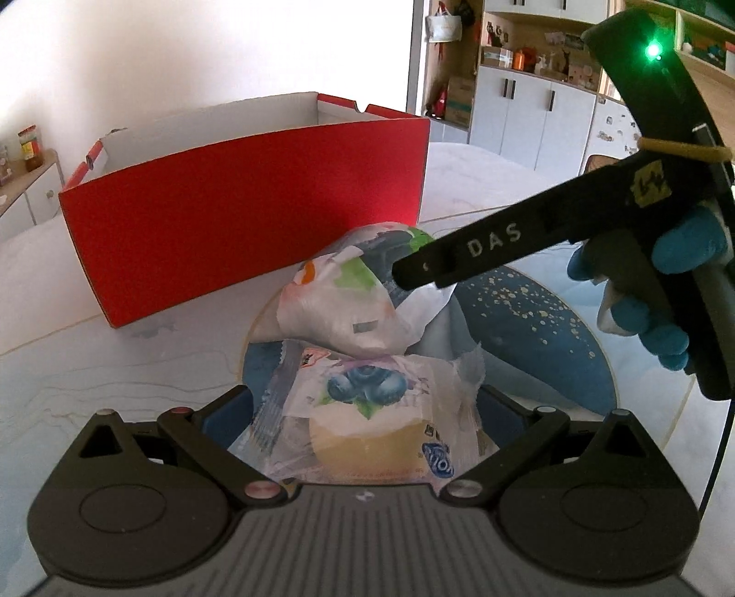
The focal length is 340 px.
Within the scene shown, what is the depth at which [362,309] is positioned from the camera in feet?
0.563

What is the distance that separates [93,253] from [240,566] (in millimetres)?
206

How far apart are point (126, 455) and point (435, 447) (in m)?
0.096

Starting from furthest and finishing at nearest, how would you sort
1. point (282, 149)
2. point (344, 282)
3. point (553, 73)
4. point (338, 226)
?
point (553, 73), point (338, 226), point (282, 149), point (344, 282)

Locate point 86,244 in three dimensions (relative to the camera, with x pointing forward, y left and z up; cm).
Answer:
(15.6, 16.8, 3.7)

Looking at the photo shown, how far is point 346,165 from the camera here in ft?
0.765

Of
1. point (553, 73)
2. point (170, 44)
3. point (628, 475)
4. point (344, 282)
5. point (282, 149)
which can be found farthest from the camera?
point (553, 73)

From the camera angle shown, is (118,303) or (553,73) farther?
(553,73)

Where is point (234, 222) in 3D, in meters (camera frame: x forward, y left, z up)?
(0.212, 0.085, 0.056)

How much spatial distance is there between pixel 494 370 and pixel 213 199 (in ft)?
0.658

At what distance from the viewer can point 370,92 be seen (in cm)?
108.8

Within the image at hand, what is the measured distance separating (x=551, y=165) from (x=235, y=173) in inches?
88.11

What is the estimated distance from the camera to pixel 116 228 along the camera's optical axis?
0.540ft

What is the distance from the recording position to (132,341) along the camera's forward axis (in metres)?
0.193

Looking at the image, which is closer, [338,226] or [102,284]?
[102,284]

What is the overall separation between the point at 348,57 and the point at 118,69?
0.764m

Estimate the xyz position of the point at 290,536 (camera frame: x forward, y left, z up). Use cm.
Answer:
(4.7, 1.2, -3.8)

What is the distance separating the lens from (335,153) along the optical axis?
22.2 centimetres

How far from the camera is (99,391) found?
0.161 metres

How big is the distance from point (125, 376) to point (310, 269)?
0.440 ft

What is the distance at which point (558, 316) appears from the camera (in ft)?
0.756

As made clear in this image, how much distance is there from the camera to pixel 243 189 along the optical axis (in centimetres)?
20.1

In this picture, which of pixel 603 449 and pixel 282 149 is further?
pixel 282 149
